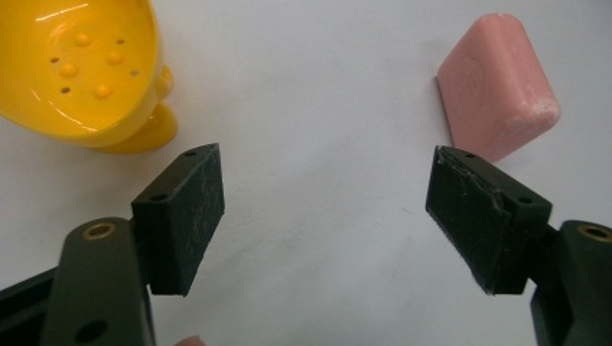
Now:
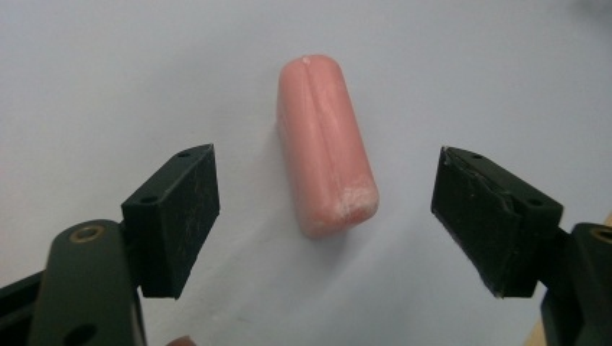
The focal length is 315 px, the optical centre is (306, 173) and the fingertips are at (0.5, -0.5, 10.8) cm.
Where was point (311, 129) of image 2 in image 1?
[506, 57]
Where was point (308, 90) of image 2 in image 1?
[501, 33]
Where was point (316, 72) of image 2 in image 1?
[508, 23]
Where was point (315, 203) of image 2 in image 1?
[512, 102]
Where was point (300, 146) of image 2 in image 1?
[496, 67]
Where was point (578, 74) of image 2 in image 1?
out of view
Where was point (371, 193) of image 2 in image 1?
[557, 106]
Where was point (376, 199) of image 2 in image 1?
[559, 111]
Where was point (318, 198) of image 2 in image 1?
[516, 98]
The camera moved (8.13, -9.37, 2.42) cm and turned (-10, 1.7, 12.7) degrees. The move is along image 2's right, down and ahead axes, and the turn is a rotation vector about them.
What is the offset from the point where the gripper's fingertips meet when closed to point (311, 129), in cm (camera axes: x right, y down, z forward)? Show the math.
In image 1: (506, 57)
Lens distortion: small
Corrected for the turn = (506, 57) rotated by (10, -1.7, -12.7) degrees = (473, -53)
Shift in y = -53 − 129 = -182 px
Pixels from centre = -53 − 173 = -226 px
Depth = (focal length × move down − pixels from centre × move ahead) ÷ shift = (315 × (-9.37) − (-226) × 2.42) ÷ (-182) = (-2951.55 − (-546.92)) ÷ (-182) = -2404.63 ÷ (-182) = 13.2 cm
Right of the camera = (x − centre x) × depth ÷ focal length = (311 − 306) × 13.2 ÷ 315 = 0.2 cm
Down from the camera = (y − centre y) × depth ÷ focal length = (129 − 173) × 13.2 ÷ 315 = -1.8 cm
Offset = (right, down, depth) − fingertips = (0.2, -1.8, 13.2) − (0.5, -0.5, 10.8) = (-0.3, -1.3, 2.4) cm
Would closing now pinch that exact spot? no
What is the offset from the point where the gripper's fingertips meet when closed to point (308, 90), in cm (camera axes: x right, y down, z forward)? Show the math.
In image 1: (501, 33)
Lens distortion: small
Corrected for the turn = (501, 33) rotated by (10, -1.7, -12.7) degrees = (464, -80)
Shift in y = -80 − 90 = -170 px
Pixels from centre = -80 − 173 = -253 px
Depth = (focal length × move down − pixels from centre × move ahead) ÷ shift = (315 × (-9.37) − (-253) × 2.42) ÷ (-170) = (-2951.55 − (-612.26)) ÷ (-170) = -2339.29 ÷ (-170) = 13.8 cm
Right of the camera = (x − centre x) × depth ÷ focal length = (308 − 306) × 13.8 ÷ 315 = 0.1 cm
Down from the camera = (y − centre y) × depth ÷ focal length = (90 − 173) × 13.8 ÷ 315 = -3.6 cm
Offset = (right, down, depth) − fingertips = (0.1, -3.6, 13.8) − (0.5, -0.5, 10.8) = (-0.4, -3.1, 3.0) cm
Would closing now pinch that exact spot? no
